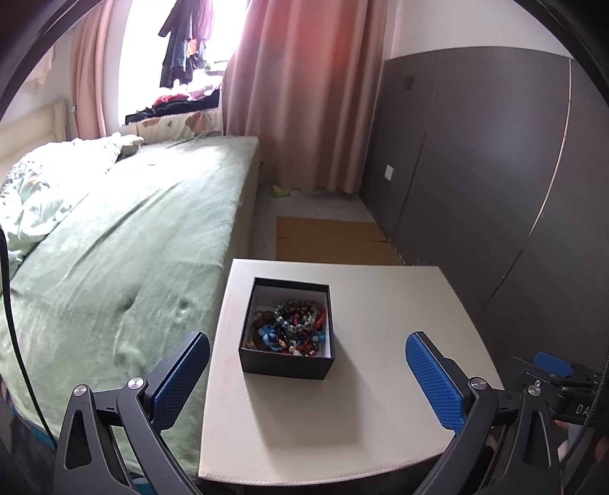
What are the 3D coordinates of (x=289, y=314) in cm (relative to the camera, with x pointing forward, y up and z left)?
(30.6, -6.6, 2.3)

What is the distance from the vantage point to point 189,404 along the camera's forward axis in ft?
0.706

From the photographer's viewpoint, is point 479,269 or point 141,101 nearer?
point 479,269

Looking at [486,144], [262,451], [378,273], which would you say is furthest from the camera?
[486,144]

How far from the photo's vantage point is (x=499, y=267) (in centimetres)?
57.2

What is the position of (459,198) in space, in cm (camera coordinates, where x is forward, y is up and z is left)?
(76.0, 25.9, -60.4)

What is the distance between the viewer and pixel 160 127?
1299mm

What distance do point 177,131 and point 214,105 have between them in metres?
0.341

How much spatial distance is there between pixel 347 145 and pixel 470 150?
1014mm

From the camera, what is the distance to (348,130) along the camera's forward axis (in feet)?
4.721

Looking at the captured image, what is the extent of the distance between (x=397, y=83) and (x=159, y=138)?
5.643ft

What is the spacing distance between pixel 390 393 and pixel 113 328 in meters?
0.414

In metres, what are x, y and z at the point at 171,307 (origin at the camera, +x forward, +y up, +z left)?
(0.317, -0.067, 0.210)

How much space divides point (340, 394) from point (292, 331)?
0.100m

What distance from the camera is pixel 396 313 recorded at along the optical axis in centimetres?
36.5

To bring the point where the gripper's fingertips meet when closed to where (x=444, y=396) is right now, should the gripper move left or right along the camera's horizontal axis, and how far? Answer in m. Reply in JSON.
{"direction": "right", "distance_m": 0.049}

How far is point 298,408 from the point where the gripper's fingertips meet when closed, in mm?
167

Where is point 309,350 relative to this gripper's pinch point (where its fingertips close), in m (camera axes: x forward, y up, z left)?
(0.146, -0.072, -0.004)

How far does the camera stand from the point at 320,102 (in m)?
1.260

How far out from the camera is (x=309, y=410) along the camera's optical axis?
0.234 m

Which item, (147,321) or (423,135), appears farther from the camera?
(423,135)

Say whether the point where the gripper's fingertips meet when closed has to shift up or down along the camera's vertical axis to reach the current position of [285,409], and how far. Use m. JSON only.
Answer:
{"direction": "down", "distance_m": 0.132}

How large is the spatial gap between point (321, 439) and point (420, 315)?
0.260 m

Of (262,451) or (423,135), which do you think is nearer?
(262,451)

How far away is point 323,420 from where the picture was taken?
8.86 inches

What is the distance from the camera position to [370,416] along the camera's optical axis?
231 millimetres

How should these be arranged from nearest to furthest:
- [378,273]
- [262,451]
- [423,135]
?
[262,451] < [378,273] < [423,135]
